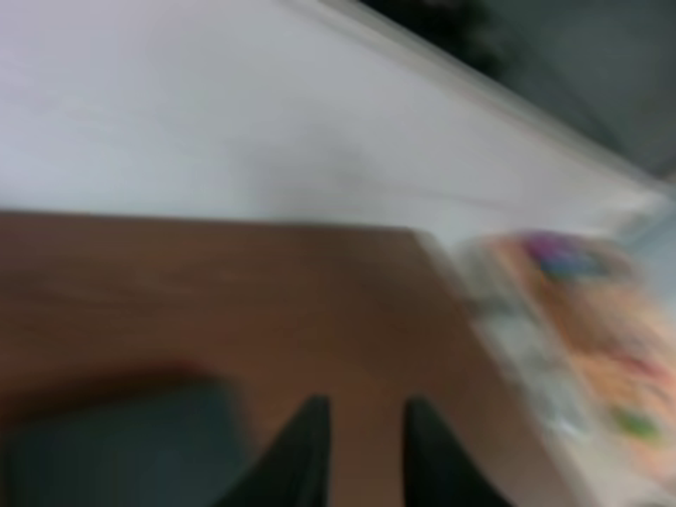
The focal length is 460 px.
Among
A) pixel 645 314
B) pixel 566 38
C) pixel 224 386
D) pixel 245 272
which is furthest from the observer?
pixel 566 38

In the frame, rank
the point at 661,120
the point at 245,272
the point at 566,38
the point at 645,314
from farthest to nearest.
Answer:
the point at 661,120
the point at 566,38
the point at 645,314
the point at 245,272

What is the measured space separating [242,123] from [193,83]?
0.099 m

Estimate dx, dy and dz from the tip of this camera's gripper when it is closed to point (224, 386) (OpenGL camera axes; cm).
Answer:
(-12.5, -10.8, -39.9)

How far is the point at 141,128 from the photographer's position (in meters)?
0.574

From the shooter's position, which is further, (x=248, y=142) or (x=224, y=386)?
(x=248, y=142)

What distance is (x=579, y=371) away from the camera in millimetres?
1185

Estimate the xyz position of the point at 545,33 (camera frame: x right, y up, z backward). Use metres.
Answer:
(0.782, 0.830, -1.669)

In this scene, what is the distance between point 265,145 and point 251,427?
39.9 centimetres

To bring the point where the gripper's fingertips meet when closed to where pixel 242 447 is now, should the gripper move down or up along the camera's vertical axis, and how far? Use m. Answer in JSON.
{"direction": "down", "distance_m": 0.162}

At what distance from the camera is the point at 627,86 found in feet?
6.449

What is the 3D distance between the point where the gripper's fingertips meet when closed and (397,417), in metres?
0.690

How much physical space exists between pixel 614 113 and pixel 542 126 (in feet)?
4.195

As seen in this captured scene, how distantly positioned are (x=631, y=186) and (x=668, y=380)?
72.9 cm

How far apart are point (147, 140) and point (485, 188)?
862mm

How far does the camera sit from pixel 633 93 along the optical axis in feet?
6.532

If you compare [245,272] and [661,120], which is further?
[661,120]

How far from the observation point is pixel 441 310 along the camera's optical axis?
101.7cm

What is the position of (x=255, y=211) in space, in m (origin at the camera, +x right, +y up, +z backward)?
(-0.143, 0.073, -0.810)

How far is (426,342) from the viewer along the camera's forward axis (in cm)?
90.6

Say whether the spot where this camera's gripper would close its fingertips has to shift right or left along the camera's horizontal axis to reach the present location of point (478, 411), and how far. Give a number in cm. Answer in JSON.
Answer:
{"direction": "right", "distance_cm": 27.0}

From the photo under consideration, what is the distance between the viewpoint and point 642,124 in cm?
207.4

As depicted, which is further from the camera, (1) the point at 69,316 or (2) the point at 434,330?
(2) the point at 434,330

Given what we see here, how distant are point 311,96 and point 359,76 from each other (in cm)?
7.7

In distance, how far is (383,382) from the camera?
2.526 feet

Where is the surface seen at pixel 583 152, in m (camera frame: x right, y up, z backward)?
(0.717, 0.294, -1.288)

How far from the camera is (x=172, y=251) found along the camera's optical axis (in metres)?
0.671
